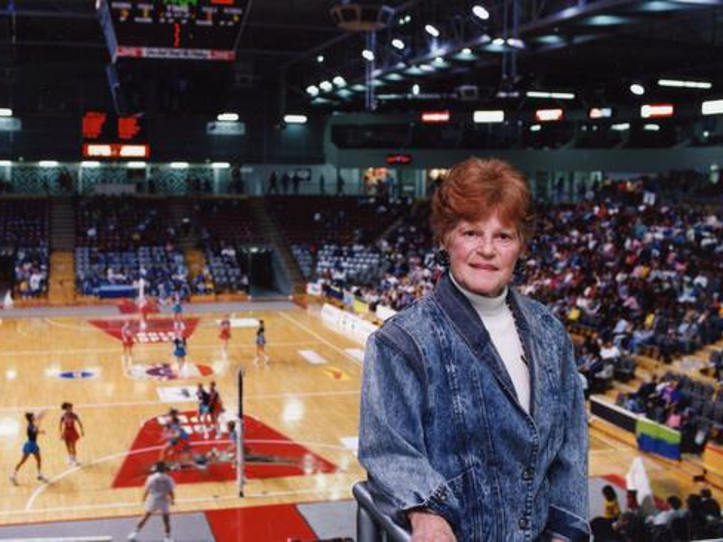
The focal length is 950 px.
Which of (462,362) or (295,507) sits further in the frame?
(295,507)

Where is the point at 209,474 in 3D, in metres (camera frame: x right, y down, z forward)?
(-2.44, 3.28, 15.24)

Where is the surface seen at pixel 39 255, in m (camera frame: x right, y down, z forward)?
(-12.87, -0.62, 37.87)

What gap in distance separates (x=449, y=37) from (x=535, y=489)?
24.5 m

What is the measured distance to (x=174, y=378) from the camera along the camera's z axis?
22.6m

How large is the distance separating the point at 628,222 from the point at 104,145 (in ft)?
66.2

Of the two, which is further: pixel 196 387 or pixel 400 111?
pixel 400 111

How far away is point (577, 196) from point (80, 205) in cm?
2234

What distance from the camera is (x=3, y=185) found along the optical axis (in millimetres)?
43578

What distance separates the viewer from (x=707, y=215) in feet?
92.3

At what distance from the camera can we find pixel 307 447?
16.7 meters

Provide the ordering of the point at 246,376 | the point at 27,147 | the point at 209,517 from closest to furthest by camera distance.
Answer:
the point at 209,517 → the point at 246,376 → the point at 27,147

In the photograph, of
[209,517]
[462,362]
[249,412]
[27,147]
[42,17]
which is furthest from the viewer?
[27,147]

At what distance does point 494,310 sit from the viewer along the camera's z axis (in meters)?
2.17

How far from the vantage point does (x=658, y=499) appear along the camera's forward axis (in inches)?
550

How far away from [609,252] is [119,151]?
1997 cm

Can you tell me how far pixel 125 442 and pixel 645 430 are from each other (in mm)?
9239

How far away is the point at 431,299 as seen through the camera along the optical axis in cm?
211

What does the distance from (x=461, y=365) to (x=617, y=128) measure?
39.7 metres

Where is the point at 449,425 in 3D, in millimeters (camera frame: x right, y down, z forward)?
(184, 324, 1980)

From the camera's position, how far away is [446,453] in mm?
1992

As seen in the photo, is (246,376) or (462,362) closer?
(462,362)

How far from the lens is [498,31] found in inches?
855
